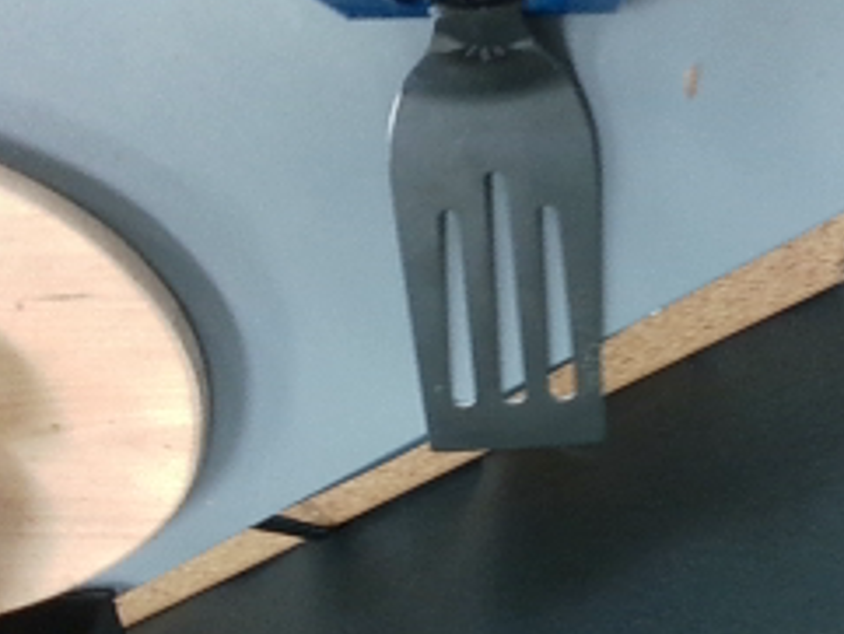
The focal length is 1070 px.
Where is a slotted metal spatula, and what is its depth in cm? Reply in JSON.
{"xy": [495, 159], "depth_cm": 21.6}
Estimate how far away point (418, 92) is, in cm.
20.7
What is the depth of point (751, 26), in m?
0.21
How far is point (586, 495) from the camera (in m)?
0.47
